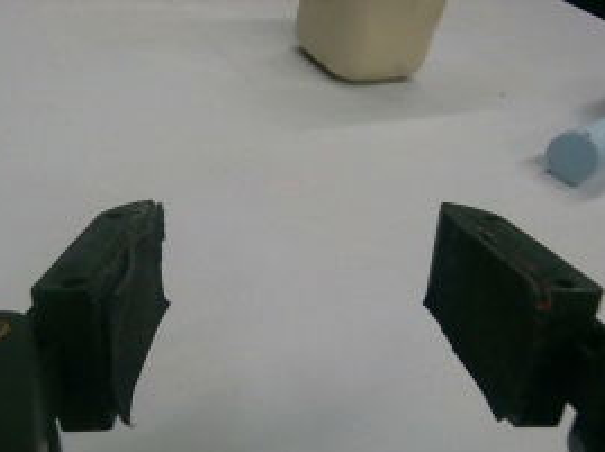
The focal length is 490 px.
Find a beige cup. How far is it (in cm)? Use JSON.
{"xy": [363, 37], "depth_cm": 31.7}
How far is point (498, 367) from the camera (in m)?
0.09
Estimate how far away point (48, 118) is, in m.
0.25
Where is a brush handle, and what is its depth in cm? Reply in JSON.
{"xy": [588, 147], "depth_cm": 27.4}
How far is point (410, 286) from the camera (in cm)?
20.5
